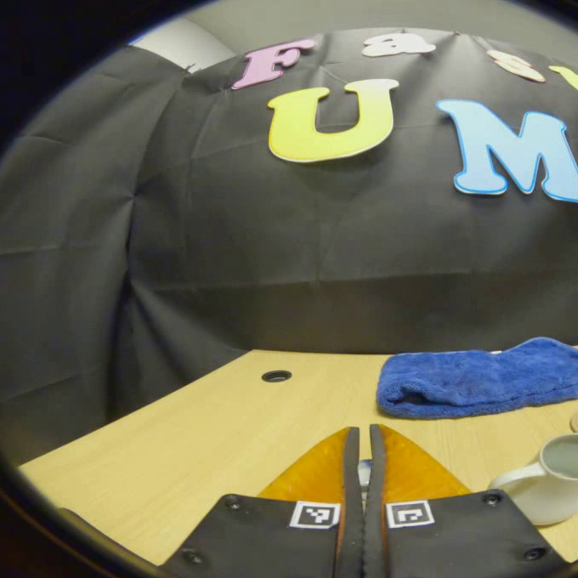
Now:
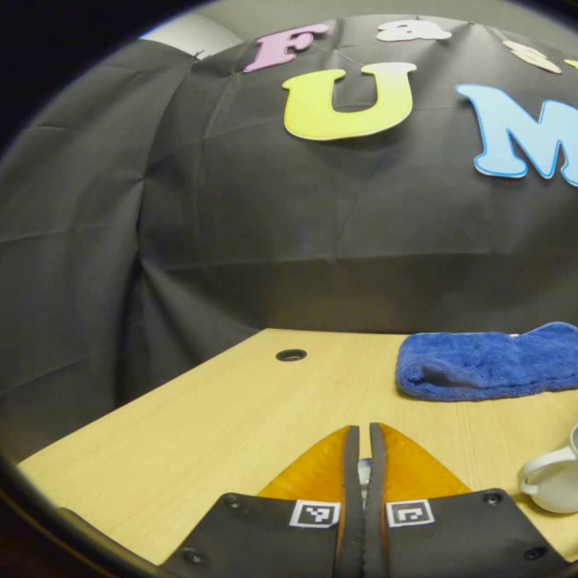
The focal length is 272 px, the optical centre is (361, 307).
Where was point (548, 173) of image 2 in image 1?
[528, 188]
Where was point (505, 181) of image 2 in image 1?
[485, 198]
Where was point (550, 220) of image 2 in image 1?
[530, 236]
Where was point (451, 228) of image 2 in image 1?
[431, 248]
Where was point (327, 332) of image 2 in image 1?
[311, 354]
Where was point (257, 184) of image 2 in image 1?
[243, 207]
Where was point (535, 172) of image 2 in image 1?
[515, 188]
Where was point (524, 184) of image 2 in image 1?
[504, 200]
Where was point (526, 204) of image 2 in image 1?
[506, 220]
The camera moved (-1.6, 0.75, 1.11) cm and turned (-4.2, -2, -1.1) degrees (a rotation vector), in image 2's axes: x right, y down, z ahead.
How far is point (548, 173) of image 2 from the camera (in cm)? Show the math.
Same point in image 1: (528, 188)
Lens distortion: too large to triangulate
Estimated depth: about 43.0 cm
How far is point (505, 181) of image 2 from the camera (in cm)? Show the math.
Same point in image 1: (485, 198)
Lens distortion: too large to triangulate
Estimated depth: about 46.5 cm
